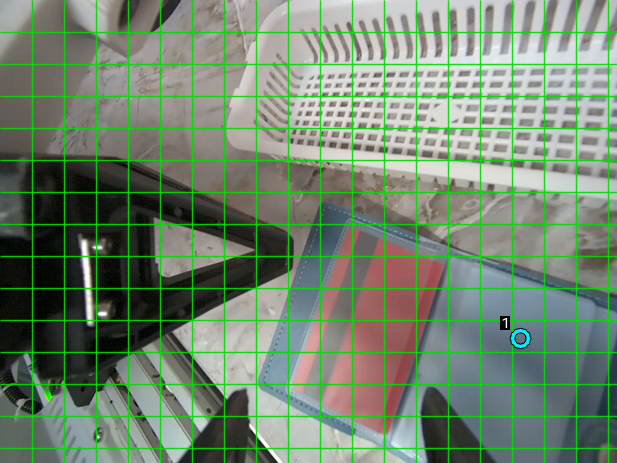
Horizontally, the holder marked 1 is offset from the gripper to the right.
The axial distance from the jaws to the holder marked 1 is 42 millimeters.
